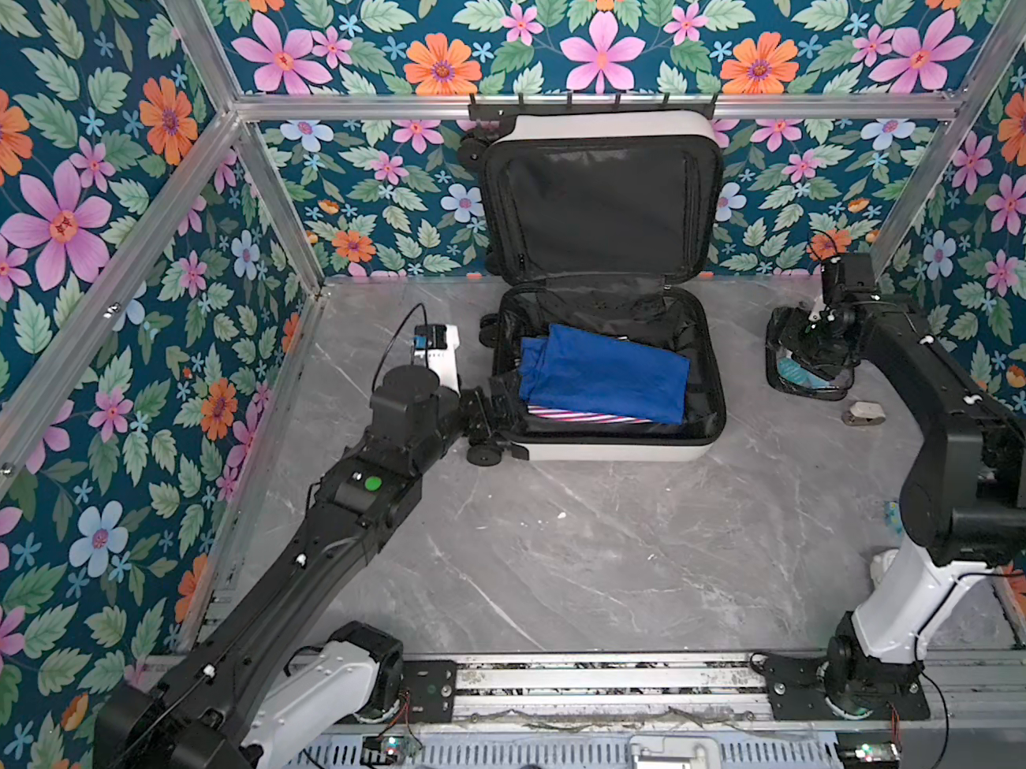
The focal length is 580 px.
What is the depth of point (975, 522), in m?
0.501
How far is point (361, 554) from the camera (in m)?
0.522
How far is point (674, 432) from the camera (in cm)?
99.3
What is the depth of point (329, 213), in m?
1.124
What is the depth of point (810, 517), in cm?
90.5
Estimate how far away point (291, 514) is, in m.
0.909
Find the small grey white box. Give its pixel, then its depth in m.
(859, 414), 0.983 m
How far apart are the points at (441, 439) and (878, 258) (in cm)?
99.7
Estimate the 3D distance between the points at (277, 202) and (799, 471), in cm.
103.8
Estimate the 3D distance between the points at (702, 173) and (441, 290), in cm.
59.1
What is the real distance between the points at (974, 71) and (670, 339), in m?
0.635
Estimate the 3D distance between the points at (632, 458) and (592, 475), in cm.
7.1
